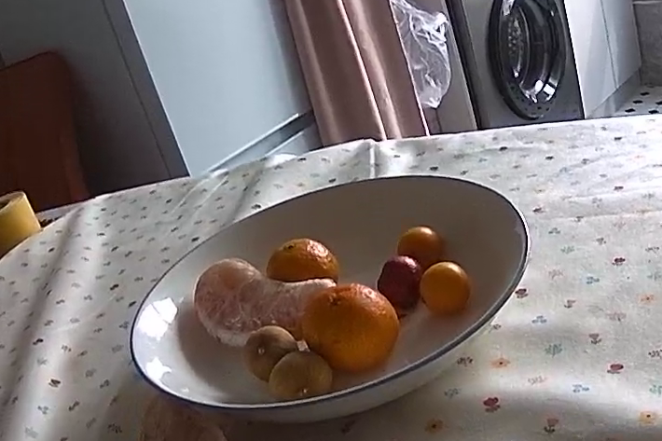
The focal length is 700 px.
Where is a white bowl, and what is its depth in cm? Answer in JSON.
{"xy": [360, 221], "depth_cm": 42.6}
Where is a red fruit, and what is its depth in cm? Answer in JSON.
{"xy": [401, 271], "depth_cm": 35.3}
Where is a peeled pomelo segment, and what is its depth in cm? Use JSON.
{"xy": [235, 300], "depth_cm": 37.1}
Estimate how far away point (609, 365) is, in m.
0.290
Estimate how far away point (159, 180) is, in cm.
121.7
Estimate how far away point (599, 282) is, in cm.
34.4
